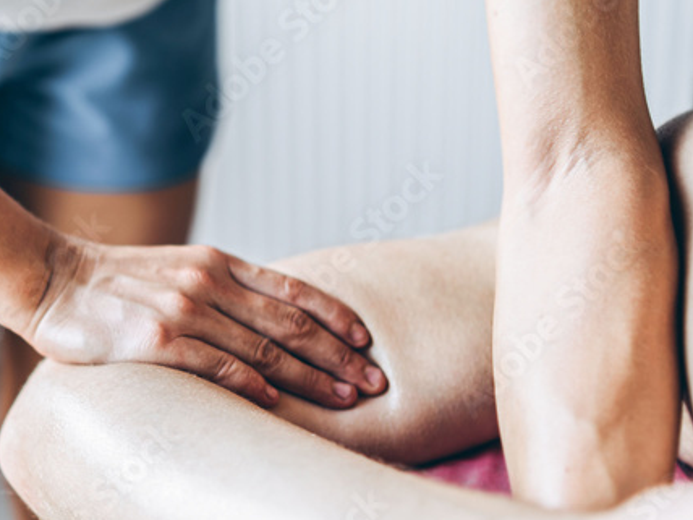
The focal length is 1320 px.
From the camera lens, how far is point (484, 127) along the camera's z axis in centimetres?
249

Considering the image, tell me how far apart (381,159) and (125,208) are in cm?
124

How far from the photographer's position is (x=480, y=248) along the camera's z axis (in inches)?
38.5

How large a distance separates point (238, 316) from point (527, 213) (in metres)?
0.20

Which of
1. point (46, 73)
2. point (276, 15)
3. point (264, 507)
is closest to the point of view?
point (264, 507)

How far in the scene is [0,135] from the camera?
1.32m

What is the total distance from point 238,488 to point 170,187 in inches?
27.8

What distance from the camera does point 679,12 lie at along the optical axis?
2.41 metres

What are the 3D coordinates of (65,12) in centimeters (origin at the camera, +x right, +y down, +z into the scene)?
(-26, -23, 120)

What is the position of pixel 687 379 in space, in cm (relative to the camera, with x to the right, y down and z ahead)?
(20, 7, 83)

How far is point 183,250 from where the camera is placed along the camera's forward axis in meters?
0.96

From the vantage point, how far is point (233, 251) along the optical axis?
2611mm

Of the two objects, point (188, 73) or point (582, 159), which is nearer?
point (582, 159)

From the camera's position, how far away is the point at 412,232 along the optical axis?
2.57 meters

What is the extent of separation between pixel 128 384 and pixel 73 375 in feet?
0.17

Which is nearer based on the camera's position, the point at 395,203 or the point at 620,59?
the point at 620,59

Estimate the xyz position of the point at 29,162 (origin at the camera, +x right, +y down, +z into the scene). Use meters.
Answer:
(-0.32, -0.10, 1.31)

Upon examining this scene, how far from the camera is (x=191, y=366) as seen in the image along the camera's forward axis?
0.84 meters

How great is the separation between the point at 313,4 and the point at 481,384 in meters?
1.64

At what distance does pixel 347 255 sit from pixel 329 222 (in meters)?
1.61

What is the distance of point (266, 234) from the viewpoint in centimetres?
259

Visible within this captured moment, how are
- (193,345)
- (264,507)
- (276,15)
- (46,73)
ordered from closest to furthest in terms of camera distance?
(264,507)
(193,345)
(46,73)
(276,15)
